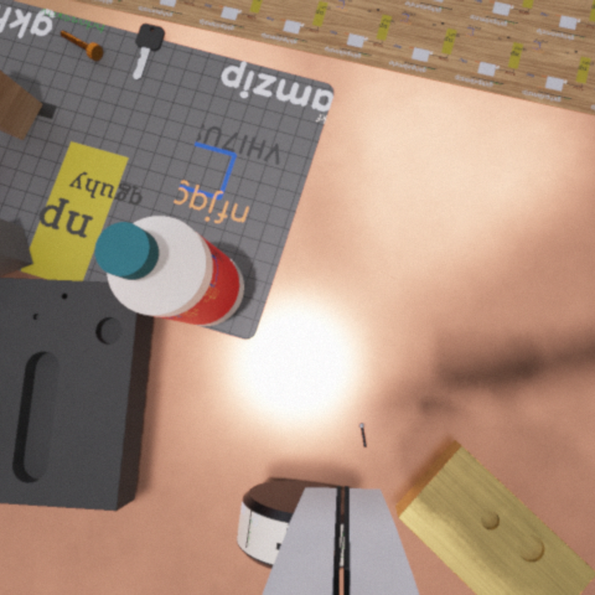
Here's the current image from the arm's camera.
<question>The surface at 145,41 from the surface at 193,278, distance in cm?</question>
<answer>27.0 centimeters</answer>
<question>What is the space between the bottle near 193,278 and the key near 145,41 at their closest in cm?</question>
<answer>16.9 centimeters</answer>
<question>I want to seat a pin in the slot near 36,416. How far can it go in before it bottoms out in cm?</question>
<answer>1.2 centimeters</answer>
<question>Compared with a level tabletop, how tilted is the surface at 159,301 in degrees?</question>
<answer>57°</answer>
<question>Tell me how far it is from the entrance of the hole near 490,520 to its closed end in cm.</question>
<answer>0.5 centimeters</answer>
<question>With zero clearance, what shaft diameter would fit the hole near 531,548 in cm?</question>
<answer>1.9 centimeters</answer>
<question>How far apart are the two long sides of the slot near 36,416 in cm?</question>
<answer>2.7 centimeters</answer>
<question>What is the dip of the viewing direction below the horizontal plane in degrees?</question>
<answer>79°</answer>
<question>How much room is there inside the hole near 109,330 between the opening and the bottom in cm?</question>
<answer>0.8 centimeters</answer>
